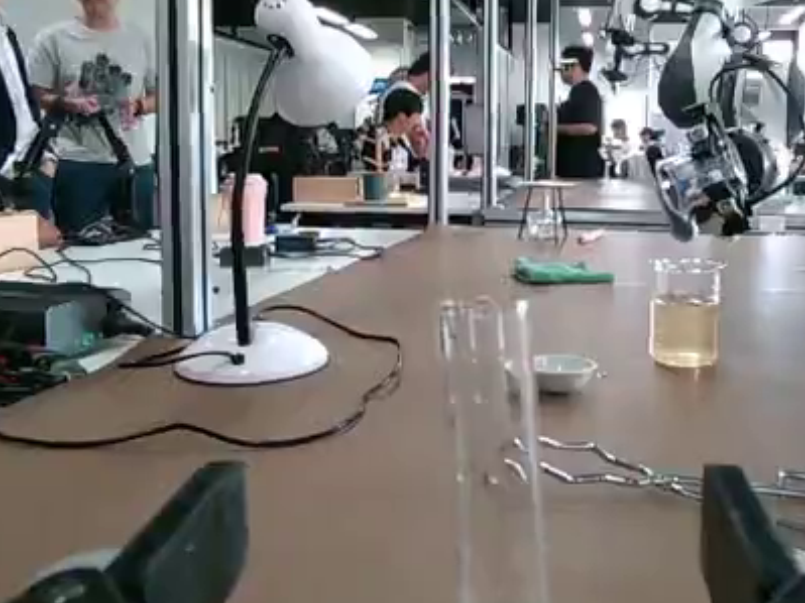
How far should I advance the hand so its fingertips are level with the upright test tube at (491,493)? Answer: Around 24.8 cm forward.
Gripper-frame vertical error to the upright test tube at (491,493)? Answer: Go 12.7 cm down.
